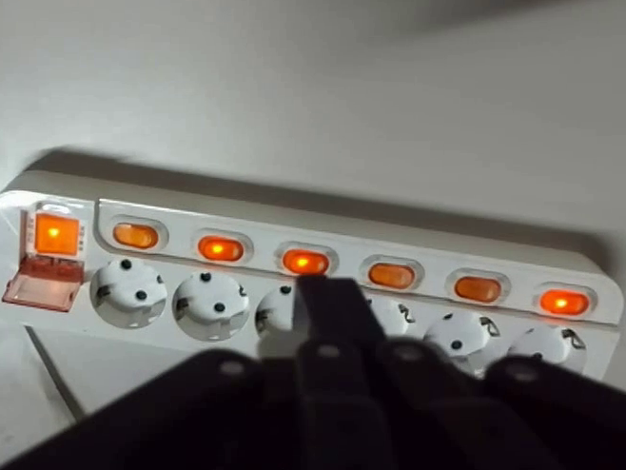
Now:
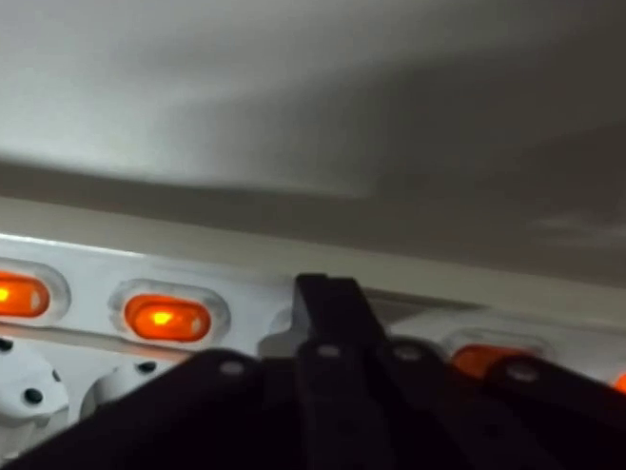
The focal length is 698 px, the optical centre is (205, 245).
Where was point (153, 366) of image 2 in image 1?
[287, 291]
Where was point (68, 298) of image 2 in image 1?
[252, 251]
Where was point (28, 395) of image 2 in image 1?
[216, 306]
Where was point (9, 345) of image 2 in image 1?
[208, 278]
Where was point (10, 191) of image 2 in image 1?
[206, 191]
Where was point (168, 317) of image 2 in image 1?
[306, 261]
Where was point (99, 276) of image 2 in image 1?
[269, 239]
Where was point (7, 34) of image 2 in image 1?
[213, 106]
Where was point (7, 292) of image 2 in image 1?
[221, 248]
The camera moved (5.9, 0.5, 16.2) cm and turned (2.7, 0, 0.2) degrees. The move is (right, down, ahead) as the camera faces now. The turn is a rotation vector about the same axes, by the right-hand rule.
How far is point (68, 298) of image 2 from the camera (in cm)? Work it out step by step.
In image 1: (252, 251)
Lens distortion: small
With the camera's turn undone = (252, 251) rotated by (-2.7, 0, -0.2) degrees = (252, 284)
Disparity in x = 252 - 68 = 184 px
Pixels from centre = 252 - 205 = 47 px
Depth = (focal length * move right - pixels from centre * move ahead) / disparity = (698 * 5.9 - 47 * 16.2) / 184 = (4118.2 - 761.4) / 184 = 3356.8 / 184 = 18.2 cm
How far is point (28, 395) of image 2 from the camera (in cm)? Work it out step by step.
In image 1: (216, 306)
Lens distortion: small
With the camera's turn undone = (216, 306) rotated by (-2.7, 0, -0.2) degrees = (216, 339)
Disparity in x = 216 - 28 = 188 px
Pixels from centre = 216 - 205 = 11 px
Depth = (focal length * move right - pixels from centre * move ahead) / disparity = (698 * 5.9 - 11 * 16.2) / 188 = (4118.2 - 178.2) / 188 = 3940 / 188 = 21.0 cm
